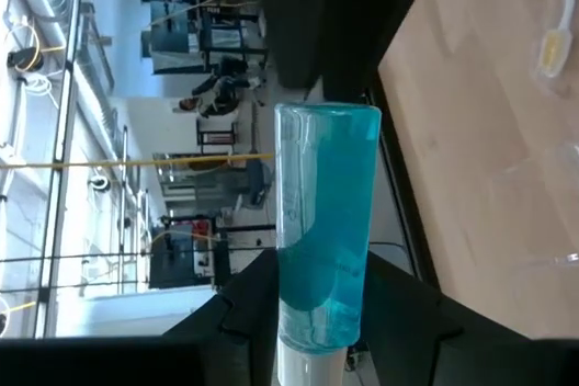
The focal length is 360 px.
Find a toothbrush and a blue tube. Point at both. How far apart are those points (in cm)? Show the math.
Toothbrush: pixel (556, 45), depth ≈ 25.7 cm
Blue tube: pixel (327, 133), depth ≈ 8.3 cm
Gap in the image plane ≈ 21.3 cm
Depth gap = 25.7 − 8.3 = 17.4 cm
Straight-line distance = √(gap in the image plane² + depth gap²) = √(21.3² + 17.4²) = 27.5 cm
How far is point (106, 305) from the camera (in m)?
3.60
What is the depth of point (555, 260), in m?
0.27
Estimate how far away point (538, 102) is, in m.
0.27
